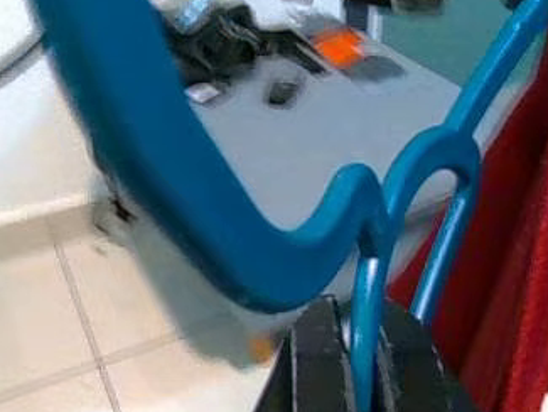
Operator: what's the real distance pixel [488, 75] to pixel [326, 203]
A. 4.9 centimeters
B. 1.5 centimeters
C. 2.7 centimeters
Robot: A.
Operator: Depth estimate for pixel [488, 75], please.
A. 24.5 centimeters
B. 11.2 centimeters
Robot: B.
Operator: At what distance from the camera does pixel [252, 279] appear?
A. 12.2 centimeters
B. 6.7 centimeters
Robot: B.
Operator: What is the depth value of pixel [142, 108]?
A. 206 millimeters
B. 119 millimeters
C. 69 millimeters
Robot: C.
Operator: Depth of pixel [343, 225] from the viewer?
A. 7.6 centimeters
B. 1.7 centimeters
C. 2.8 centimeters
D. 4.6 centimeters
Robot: A.
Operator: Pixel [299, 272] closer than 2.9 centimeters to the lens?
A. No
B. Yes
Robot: A.
